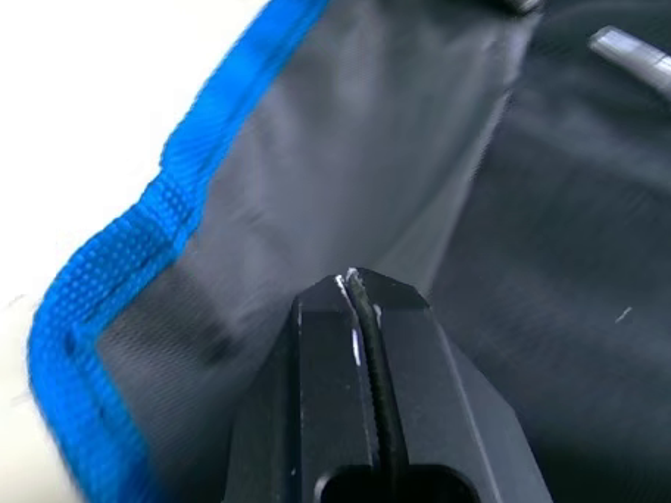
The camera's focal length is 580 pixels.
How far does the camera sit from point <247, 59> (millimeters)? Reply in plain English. Close to 126 mm.
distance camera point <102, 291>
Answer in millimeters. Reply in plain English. Looks like 91 mm.
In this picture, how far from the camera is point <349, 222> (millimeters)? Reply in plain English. Its depth is about 108 mm.
